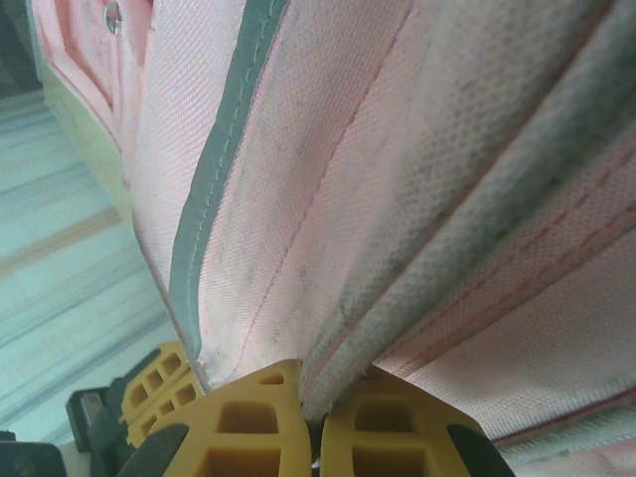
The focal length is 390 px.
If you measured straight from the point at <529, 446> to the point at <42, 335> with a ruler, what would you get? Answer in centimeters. Looks like 75.5 centimetres.
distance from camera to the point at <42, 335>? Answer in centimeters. About 63.7 centimetres.
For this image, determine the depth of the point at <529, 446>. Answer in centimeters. Somewhere near 9.2 centimetres.
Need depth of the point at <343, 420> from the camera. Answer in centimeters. Maybe 6.5 centimetres.
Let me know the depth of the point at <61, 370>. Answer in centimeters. Depth: 64.3 centimetres.
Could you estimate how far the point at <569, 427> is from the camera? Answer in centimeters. Depth: 8.3 centimetres.
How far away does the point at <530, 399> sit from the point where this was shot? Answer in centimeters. The camera is 8.7 centimetres from the point at <530, 399>.
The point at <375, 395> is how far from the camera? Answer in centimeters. Estimated at 7.3 centimetres.
